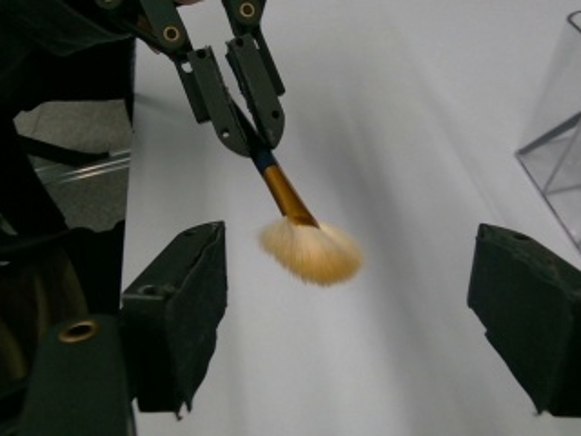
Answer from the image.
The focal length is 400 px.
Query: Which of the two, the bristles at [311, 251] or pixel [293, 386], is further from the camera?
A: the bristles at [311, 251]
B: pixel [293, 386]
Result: B: pixel [293, 386]
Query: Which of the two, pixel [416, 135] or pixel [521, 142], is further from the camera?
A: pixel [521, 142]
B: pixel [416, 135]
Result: B: pixel [416, 135]
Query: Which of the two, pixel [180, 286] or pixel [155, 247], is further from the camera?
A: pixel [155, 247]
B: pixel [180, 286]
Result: A: pixel [155, 247]
